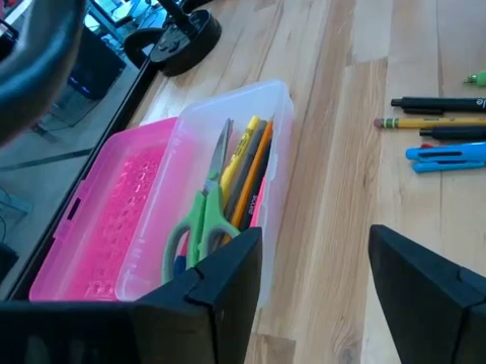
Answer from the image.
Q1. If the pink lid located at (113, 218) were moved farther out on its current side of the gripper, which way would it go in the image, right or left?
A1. left

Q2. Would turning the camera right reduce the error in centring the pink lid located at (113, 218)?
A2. no

